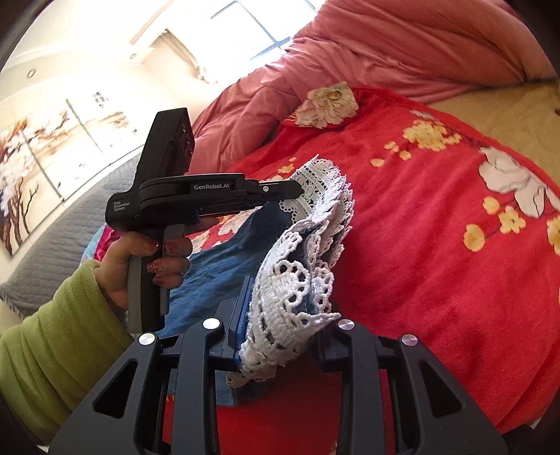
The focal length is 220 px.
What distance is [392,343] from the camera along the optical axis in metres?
0.069

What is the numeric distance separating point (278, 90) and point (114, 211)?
1.672 feet

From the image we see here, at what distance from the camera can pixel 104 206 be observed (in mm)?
1097

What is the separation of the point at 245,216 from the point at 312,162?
0.213 m

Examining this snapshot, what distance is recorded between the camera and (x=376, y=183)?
209 millimetres

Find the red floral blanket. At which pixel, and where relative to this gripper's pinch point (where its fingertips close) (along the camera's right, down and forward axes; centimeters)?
(437,263), offset (9.3, -1.7, -2.8)

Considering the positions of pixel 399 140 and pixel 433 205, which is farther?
pixel 399 140

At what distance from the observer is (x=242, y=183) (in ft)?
0.507

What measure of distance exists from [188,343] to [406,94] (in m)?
0.494

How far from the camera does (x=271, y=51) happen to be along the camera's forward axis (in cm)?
248.3

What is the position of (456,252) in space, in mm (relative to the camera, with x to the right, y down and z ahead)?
(106, 13, 95)

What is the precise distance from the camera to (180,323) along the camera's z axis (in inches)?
9.18

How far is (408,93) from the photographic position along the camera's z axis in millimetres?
306

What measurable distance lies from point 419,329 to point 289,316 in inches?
2.77

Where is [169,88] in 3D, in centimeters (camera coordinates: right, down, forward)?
(-156.0, -205.0, 230.1)

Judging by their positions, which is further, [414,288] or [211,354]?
[414,288]

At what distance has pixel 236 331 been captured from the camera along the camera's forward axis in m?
0.080

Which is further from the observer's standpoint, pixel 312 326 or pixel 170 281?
pixel 170 281
